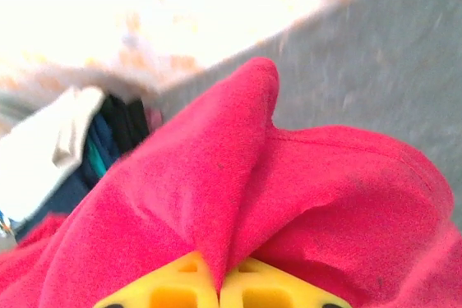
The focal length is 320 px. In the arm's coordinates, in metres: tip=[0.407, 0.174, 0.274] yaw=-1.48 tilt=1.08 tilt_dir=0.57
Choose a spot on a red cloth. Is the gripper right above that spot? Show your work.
Red cloth: at (240, 199)
Going straight down, the gripper lands at: (424, 288)
Error right in the image ≈ 0.013 m (measured in the arm's xy plane; from this camera angle, the point appears left of the landing spot)
Error up in the image ≈ 0.017 m
Image right, in the arm's axes = (cos(yaw), sin(yaw)) = (cos(-1.48), sin(-1.48)) = (0.091, -0.996)
Image up, in the arm's axes = (-sin(yaw), cos(yaw)) = (0.996, 0.091)
Move = error right · image right + error up · image up = 0.013 · (0.091, -0.996) + 0.017 · (0.996, 0.091) = (0.018, -0.011) m
Target = tip + move = (0.407, 0.174) + (0.018, -0.011) = (0.425, 0.163) m
Length of the move = √(0.018² + (-0.011)²) = 0.021 m
Lined up (within 0.02 m)? 0.021 ≥ 0.02, so no
